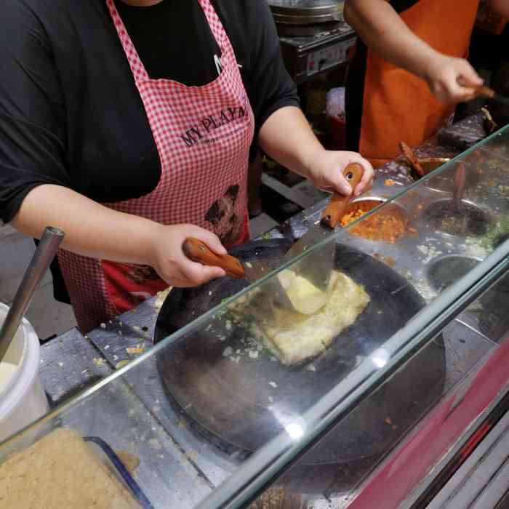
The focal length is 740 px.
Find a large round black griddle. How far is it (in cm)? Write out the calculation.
Location: (297, 387)
Endpoints: (157, 363), (443, 368)
Apparent size = sqrt((443 - 157)^2 + (368 - 363)^2) = 286 px
Actual size ≈ 40.3 cm
Depth = focal length * actual size / apparent size = 740 * 40.3 / 286 = 104.3 cm
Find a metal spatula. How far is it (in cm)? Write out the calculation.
Location: (321, 233)
Endpoints: (307, 279), (355, 163)
Apparent size = sqrt((355 - 307)^2 + (279 - 163)^2) = 126 px
Actual size ≈ 19.8 cm
Depth = focal length * actual size / apparent size = 740 * 19.8 / 126 = 116.3 cm
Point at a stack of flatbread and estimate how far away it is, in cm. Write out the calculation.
Location: (299, 326)
Endpoints: (251, 331), (369, 301)
Apparent size = sqrt((369 - 251)^2 + (331 - 301)^2) = 122 px
Actual size ≈ 18.0 cm
Depth = focal length * actual size / apparent size = 740 * 18.0 / 122 = 109.2 cm
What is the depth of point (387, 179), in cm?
171.8
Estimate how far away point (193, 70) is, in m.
1.302
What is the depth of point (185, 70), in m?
1.291
